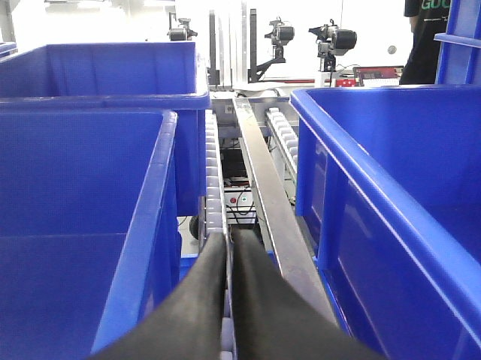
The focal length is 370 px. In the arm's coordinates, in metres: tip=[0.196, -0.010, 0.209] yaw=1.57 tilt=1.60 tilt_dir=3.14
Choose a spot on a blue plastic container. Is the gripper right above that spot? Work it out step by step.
Blue plastic container: at (388, 199)
Going straight down, the gripper lands at: (239, 347)
Gap right in the image ≈ 0.089 m
Gap up in the image ≈ 0.091 m
Image right, in the arm's axes = (cos(yaw), sin(yaw)) = (cos(1.57), sin(1.57)) = (0.001, 1.000)
Image up, in the arm's axes = (-sin(yaw), cos(yaw)) = (-1.000, 0.001)
Move = gap right * image right + gap up * image up = 0.089 * (0.001, 1.000) + 0.091 * (-1.000, 0.001) = (-0.091, 0.089) m
New position = tip + move = (0.196, -0.010) + (-0.091, 0.089) = (0.105, 0.079) m
Length of the move = sqrt((-0.091)^2 + 0.089^2) = 0.127 m
Lined up (within 0.02 m)? 0.127 >= 0.02, so no
